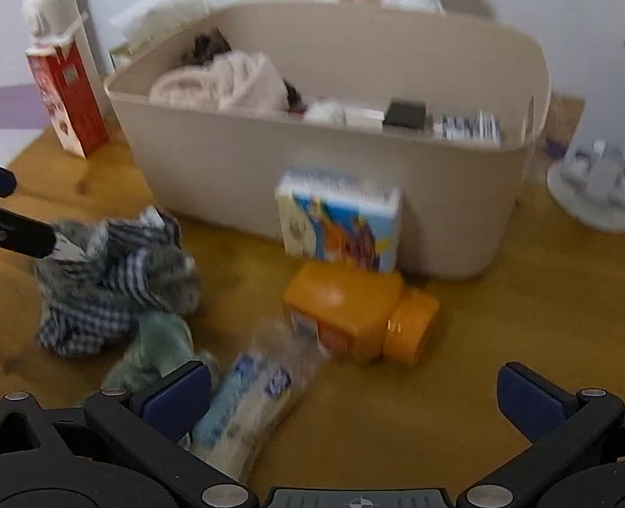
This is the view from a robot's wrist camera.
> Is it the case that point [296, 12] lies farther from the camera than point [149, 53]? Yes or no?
Yes.
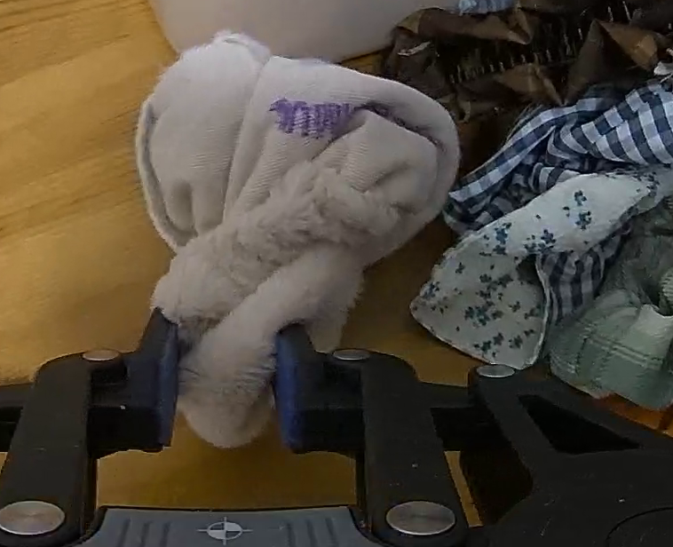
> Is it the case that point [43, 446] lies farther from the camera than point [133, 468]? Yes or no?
No.
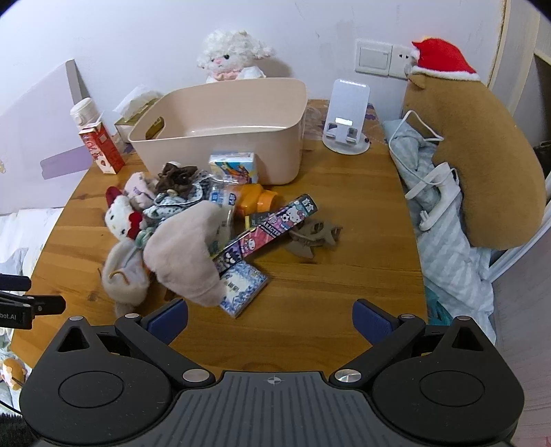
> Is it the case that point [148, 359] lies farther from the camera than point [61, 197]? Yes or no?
No.
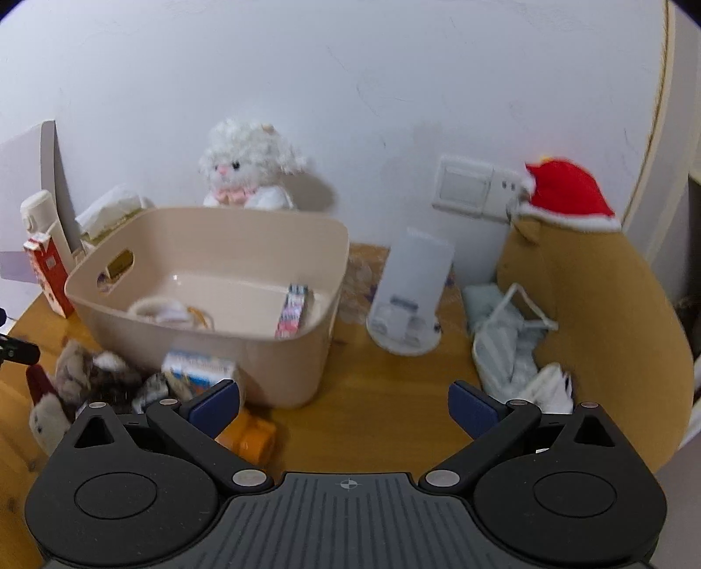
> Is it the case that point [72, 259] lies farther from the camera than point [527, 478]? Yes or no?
Yes.
